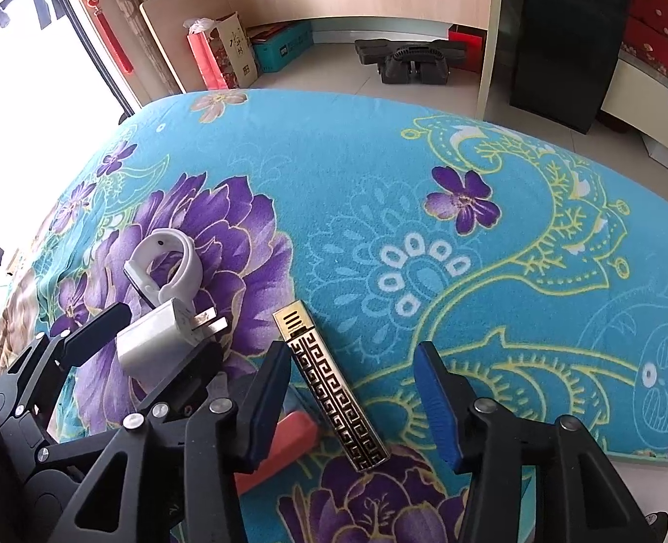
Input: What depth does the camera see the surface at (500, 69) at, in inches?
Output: 35.8 inches.
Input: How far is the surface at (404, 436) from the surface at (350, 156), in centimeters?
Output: 16.7 centimeters.
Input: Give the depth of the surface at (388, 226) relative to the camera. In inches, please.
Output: 6.3 inches.
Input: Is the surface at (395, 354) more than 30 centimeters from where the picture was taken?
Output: No.
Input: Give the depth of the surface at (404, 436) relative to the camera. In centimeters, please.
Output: 11.8 centimeters.
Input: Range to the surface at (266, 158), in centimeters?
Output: 20.7 centimeters.
